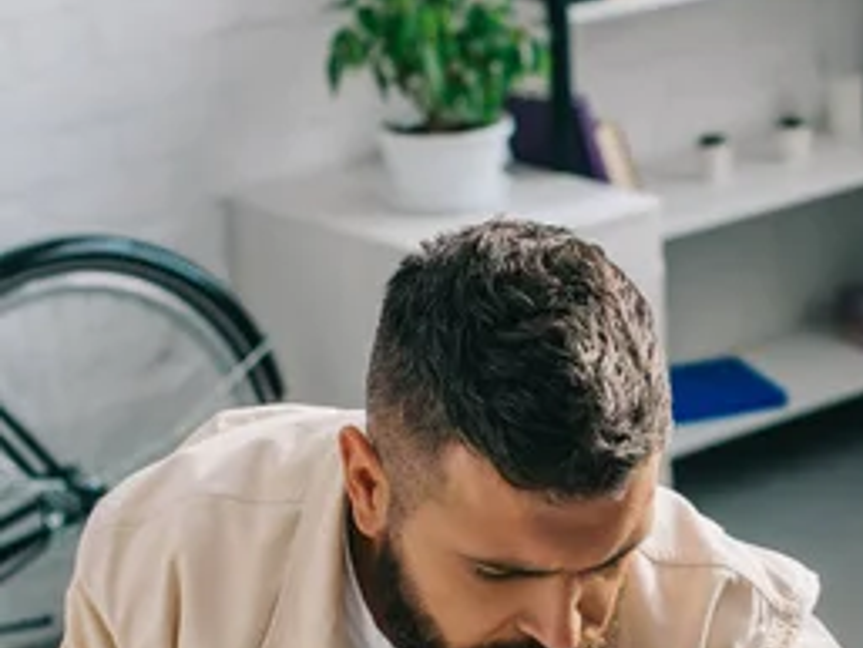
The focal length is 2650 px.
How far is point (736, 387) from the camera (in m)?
4.273
